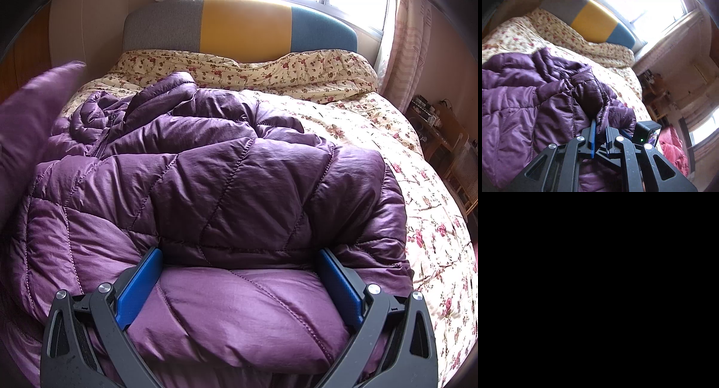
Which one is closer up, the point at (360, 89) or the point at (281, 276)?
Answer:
the point at (281, 276)
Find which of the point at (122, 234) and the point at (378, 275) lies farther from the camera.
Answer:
the point at (122, 234)
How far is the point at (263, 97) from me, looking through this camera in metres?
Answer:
0.429 m
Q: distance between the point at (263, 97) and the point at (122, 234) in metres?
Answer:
0.467 m
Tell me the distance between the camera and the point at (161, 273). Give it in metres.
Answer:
0.095 m
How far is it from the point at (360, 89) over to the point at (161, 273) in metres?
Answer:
0.939 m
